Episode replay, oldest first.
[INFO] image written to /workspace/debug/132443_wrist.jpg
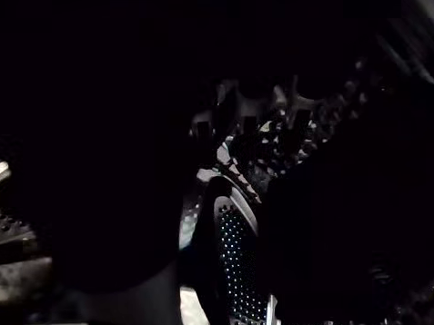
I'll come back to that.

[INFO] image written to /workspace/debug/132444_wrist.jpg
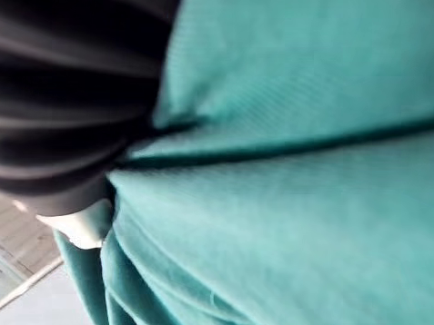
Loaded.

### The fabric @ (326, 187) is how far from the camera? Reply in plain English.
Depth: 5.1 cm.

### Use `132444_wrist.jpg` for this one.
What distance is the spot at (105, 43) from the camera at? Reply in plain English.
Estimated at 4.8 cm.

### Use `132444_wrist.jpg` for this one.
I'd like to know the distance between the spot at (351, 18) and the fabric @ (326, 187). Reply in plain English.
approx 2.8 cm

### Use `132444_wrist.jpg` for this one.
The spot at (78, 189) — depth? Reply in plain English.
The spot at (78, 189) sits about 7.0 cm away.

